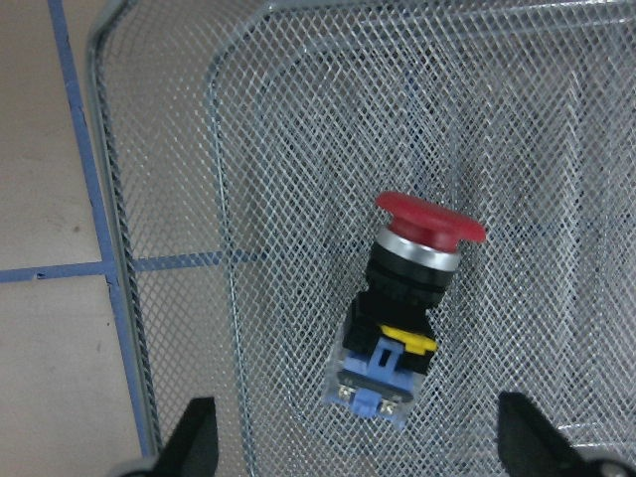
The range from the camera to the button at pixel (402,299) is 19.5 centimeters.
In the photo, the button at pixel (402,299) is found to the right of the gripper.
